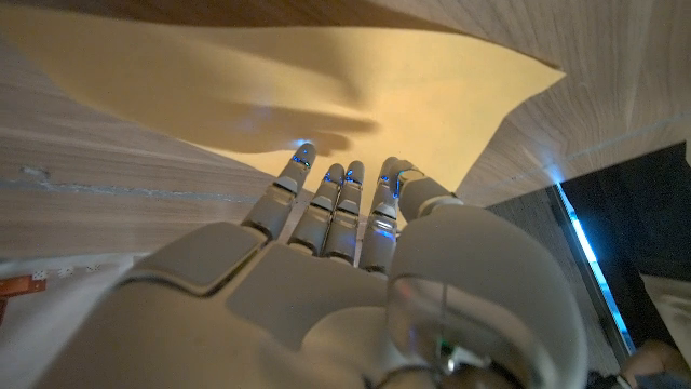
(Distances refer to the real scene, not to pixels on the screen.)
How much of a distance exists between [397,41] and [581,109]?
248mm

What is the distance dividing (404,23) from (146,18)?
0.371 feet

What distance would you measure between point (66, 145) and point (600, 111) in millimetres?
478

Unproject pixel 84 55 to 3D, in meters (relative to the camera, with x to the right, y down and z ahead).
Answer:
(-0.118, -0.060, 0.106)

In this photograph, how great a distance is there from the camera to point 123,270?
39.8 cm

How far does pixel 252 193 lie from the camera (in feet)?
0.938

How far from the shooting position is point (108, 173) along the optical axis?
196 mm

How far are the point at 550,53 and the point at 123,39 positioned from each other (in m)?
0.243

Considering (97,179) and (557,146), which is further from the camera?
(557,146)

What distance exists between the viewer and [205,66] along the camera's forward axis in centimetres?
12.1

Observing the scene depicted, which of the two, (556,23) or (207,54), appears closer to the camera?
(207,54)

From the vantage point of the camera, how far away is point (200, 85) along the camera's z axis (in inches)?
5.19

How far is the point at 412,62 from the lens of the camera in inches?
5.60

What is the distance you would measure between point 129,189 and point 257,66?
193 millimetres

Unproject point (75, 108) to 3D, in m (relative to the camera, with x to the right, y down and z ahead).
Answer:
(-0.152, -0.048, 0.133)

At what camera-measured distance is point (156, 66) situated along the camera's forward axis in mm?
117

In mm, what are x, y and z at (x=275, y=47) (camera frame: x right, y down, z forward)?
(-37, -71, 119)

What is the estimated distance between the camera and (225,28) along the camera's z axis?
0.349 ft

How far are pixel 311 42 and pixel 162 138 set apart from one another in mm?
129

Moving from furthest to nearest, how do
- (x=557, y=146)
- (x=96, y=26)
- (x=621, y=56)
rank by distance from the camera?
(x=557, y=146) → (x=621, y=56) → (x=96, y=26)

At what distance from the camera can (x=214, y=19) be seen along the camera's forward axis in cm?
10.2

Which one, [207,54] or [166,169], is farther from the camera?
[166,169]

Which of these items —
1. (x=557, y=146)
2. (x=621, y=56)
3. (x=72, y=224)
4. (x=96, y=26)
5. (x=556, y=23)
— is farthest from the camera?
(x=557, y=146)
